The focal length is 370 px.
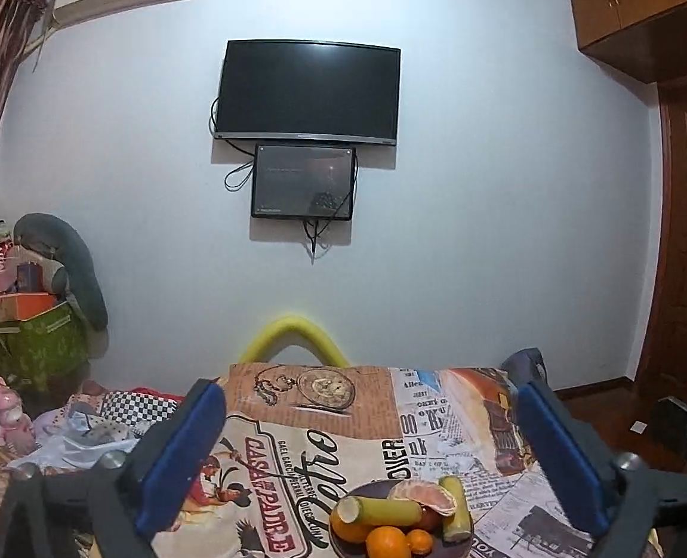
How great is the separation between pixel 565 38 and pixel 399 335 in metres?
1.854

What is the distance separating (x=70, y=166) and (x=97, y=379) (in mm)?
1022

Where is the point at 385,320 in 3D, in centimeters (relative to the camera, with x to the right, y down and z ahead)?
(18.1, 18.1, 158.2)

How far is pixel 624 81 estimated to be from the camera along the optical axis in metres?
1.493

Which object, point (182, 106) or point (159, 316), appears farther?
point (159, 316)

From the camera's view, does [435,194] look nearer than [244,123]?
No

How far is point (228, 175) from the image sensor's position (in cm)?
140.6

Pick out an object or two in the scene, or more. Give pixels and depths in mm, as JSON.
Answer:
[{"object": "dark television", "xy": [309, 95], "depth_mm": 1316}, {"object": "pale wall", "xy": [491, 164], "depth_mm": 1508}]

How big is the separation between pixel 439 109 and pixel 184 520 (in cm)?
162.6

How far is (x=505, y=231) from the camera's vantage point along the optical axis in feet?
5.151

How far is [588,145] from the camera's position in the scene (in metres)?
1.542

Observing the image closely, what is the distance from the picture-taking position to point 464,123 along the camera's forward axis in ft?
4.803

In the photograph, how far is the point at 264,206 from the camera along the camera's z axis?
136.7 cm

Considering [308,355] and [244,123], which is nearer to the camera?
[244,123]

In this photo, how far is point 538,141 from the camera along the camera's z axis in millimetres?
1511

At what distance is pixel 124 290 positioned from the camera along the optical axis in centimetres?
142.2

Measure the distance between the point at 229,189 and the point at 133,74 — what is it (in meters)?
0.756

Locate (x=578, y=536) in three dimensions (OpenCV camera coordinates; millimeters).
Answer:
(326, 373, 345)
